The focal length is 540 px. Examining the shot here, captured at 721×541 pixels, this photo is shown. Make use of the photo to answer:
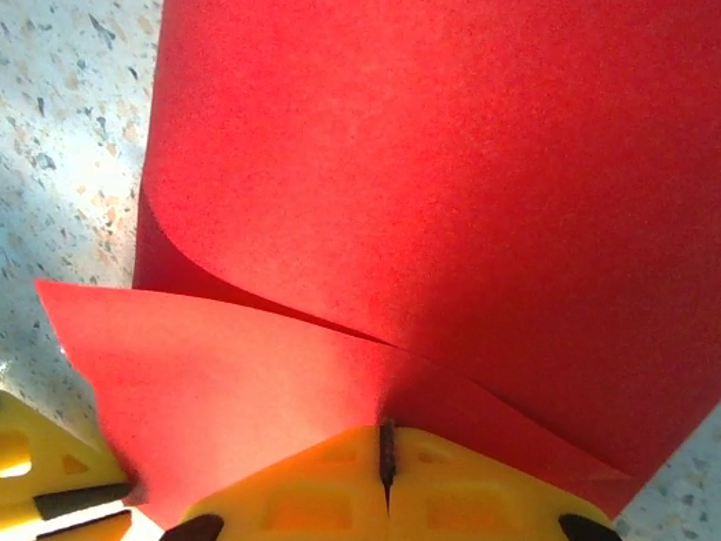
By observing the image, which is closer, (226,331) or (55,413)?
(226,331)

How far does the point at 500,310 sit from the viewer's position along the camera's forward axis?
0.245ft

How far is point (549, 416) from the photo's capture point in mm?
77

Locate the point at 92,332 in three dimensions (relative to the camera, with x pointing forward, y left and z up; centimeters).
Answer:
(12.7, 6.2, -1.4)

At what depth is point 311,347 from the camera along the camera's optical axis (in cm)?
9.4

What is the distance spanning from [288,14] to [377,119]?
0.020 meters

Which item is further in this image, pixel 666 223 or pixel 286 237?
pixel 286 237

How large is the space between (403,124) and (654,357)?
0.146 ft

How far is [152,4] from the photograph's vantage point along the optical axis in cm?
8.6

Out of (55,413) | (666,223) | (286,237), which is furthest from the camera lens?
(55,413)

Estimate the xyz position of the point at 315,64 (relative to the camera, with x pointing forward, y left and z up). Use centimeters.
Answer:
(7.6, 0.6, 2.9)

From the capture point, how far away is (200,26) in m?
0.083

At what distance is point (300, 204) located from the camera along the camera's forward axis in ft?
0.282

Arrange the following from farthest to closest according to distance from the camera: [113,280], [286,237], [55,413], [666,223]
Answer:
[55,413], [113,280], [286,237], [666,223]

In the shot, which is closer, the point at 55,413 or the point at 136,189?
the point at 136,189

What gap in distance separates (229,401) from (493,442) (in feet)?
0.180

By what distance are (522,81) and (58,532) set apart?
0.131 meters

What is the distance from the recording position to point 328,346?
92 millimetres

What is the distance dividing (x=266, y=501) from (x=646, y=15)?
0.071 metres

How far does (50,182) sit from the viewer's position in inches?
4.59

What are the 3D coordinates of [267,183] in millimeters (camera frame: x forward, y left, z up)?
(88, 15, 14)

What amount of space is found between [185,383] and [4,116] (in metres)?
0.069

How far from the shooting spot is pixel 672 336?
0.214 ft
